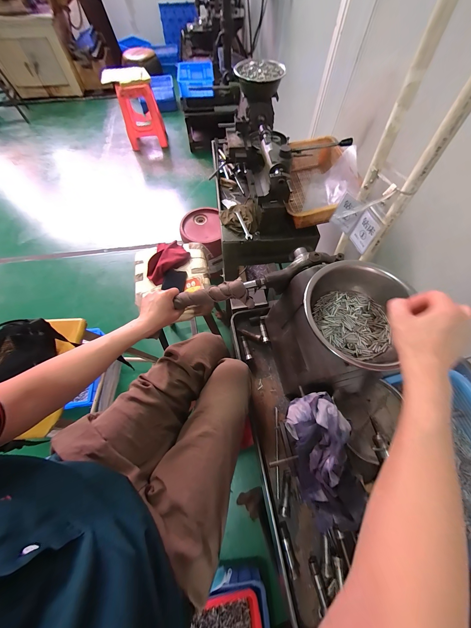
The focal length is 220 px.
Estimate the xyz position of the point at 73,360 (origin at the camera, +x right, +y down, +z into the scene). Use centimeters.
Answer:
(-26.0, 7.5, 35.6)

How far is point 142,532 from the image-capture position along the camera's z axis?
30.0cm

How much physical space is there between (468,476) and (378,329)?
0.440 meters

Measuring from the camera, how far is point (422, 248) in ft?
2.049

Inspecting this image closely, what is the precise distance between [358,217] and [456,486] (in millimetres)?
539

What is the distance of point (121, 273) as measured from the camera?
66.38 inches

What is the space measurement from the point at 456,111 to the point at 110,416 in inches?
29.71

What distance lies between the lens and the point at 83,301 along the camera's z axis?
5.268 ft

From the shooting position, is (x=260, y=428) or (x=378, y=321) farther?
(x=260, y=428)

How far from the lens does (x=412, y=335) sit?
0.246 meters

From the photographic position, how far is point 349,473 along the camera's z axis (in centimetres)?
34.1

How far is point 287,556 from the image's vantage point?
0.458m

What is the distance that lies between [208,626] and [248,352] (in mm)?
1017

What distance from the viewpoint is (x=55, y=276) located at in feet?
5.576

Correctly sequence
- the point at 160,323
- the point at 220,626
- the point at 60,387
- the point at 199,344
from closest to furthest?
1. the point at 60,387
2. the point at 160,323
3. the point at 199,344
4. the point at 220,626

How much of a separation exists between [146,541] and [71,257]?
2014mm

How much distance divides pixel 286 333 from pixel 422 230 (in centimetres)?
49.1

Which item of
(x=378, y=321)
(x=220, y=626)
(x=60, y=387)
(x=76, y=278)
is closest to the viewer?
(x=60, y=387)

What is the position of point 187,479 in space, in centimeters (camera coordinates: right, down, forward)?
(-8.3, 29.0, 39.0)

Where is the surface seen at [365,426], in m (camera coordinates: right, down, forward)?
(0.246, 0.213, 0.422)

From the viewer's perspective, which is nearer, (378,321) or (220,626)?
(378,321)

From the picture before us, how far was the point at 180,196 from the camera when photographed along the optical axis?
7.011 feet
